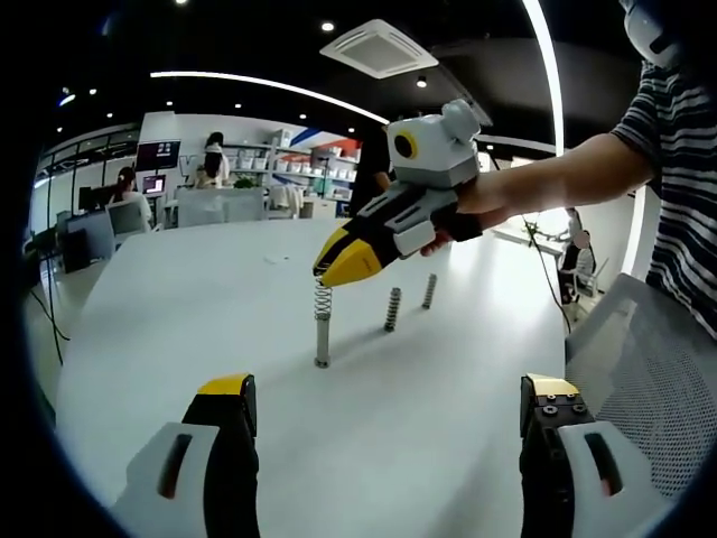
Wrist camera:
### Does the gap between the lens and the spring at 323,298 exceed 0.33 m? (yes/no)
no

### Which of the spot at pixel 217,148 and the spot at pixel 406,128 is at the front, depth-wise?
The spot at pixel 406,128 is closest.

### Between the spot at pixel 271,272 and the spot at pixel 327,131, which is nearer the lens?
It looks like the spot at pixel 271,272 is nearer.

